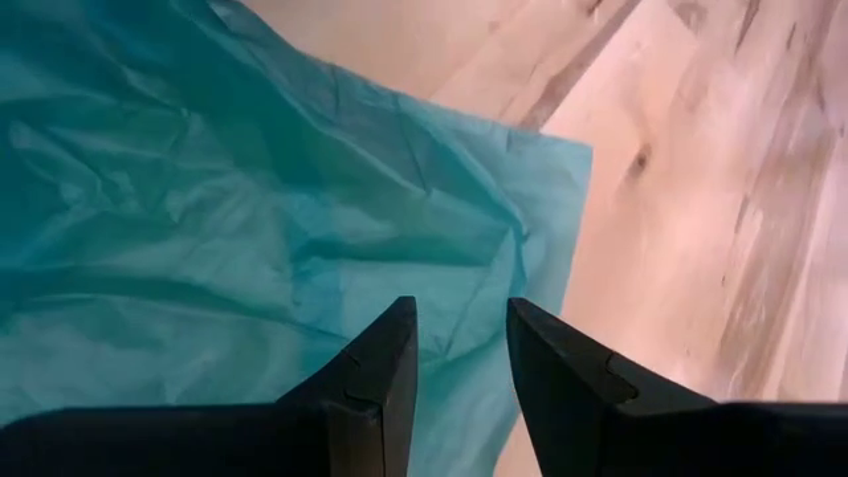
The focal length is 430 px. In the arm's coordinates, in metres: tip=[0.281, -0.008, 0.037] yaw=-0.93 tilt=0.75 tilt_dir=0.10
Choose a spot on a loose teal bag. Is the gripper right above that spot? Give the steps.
Loose teal bag: pixel (239, 227)
Spot straight below the gripper: (405, 329)
Error right in the image ≈ -0.056 m
Error up in the image ≈ 0.029 m
Image right, in the arm's axes = (cos(yaw), sin(yaw)) = (cos(-0.93), sin(-0.93)) = (0.598, -0.802)
Image up, in the arm's axes = (-sin(yaw), cos(yaw)) = (0.802, 0.598)
Move = error right × image right + error up × image up = -0.056 × (0.598, -0.802) + 0.029 × (0.802, 0.598) = (-0.010, 0.062) m
Target = tip + move = (0.281, -0.008) + (-0.010, 0.062) = (0.271, 0.054) m
Length of the move = √((-0.010)² + 0.062²) = 0.063 m
Lined up (within 0.02 m)? 0.063 ≥ 0.02, so no
